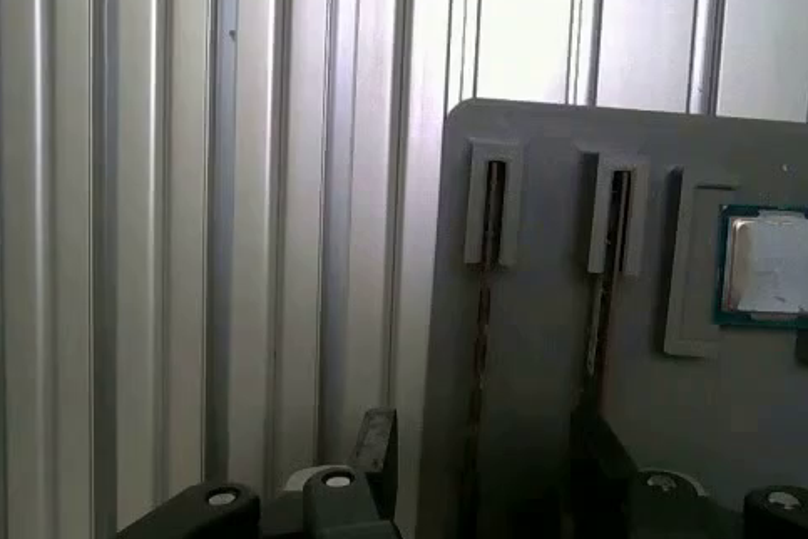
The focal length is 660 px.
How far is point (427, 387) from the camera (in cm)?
21.9
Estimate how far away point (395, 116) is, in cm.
21.4
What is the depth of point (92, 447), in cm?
22.8
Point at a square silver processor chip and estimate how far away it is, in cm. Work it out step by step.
Pixel: (780, 251)
Edge pixels: (773, 321), (781, 212)
Apparent size = √((781 - 773)² + (321 - 212)²) = 109 px
True size ≈ 3.3 cm
Depth = focal length · true size / apparent size = 660 · 3.3 / 109 = 20.0 cm
